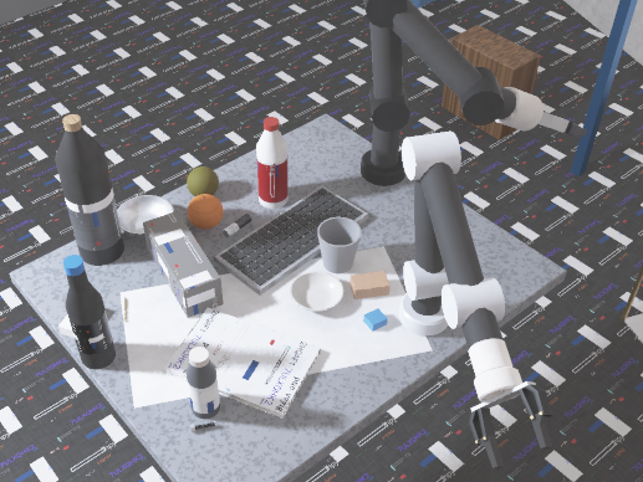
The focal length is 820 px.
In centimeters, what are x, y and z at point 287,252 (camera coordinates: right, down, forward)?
(-6.4, 2.3, 157.4)

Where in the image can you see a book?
[249, 360]

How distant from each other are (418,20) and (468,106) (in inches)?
6.95

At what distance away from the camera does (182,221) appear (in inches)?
61.15

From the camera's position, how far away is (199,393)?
4.159ft

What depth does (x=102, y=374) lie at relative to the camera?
4.511 feet

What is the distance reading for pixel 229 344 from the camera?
55.62 inches

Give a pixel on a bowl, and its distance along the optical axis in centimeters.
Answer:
(142, 213), 166.7 centimeters

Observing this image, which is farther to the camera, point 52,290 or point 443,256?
point 52,290

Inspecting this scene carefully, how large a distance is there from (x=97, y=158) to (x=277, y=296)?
1.339 ft

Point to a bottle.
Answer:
(272, 165)

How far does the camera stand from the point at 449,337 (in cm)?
145.3

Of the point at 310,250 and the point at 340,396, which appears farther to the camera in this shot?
the point at 310,250

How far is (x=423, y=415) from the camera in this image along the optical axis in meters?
2.458

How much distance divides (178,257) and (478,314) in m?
0.558

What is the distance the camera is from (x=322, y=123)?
191.1 centimetres

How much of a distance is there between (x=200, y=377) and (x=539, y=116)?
2.695ft

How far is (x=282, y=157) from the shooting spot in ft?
5.294

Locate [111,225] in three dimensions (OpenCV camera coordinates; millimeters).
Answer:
(-393, -29, 1518)

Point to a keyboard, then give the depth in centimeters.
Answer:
(285, 240), 159.9 centimeters
